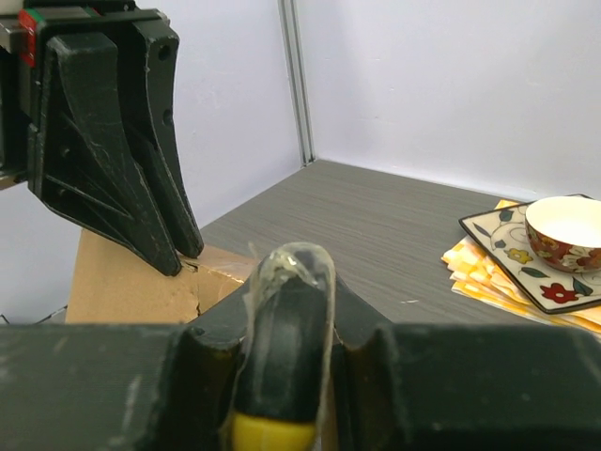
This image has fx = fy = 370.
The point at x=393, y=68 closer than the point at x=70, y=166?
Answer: No.
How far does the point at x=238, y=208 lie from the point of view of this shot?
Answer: Approximately 77.5 cm.
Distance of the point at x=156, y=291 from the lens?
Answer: Approximately 21.3 cm.
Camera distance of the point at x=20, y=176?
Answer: Approximately 18.3 cm.
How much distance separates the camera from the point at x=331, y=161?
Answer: Approximately 92.0 cm.
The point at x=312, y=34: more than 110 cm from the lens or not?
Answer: No.
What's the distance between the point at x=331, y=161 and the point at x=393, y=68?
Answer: Approximately 26.9 cm.
